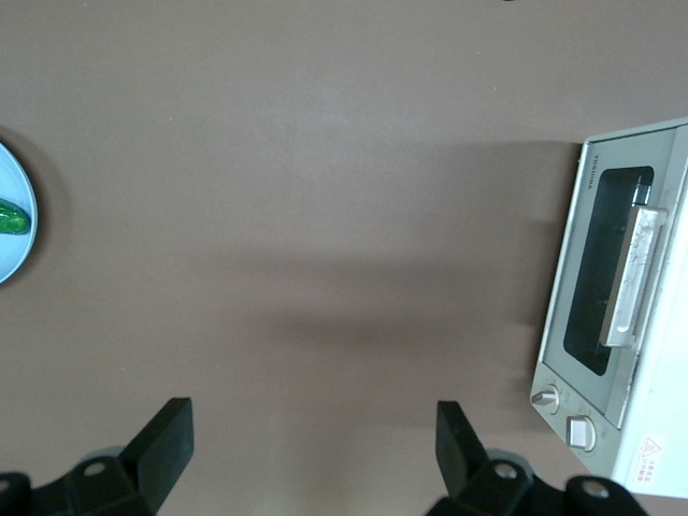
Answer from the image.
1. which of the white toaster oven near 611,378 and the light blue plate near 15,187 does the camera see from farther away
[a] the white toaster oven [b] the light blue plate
[b]
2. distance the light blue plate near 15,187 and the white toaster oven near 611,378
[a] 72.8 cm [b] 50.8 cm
[a]
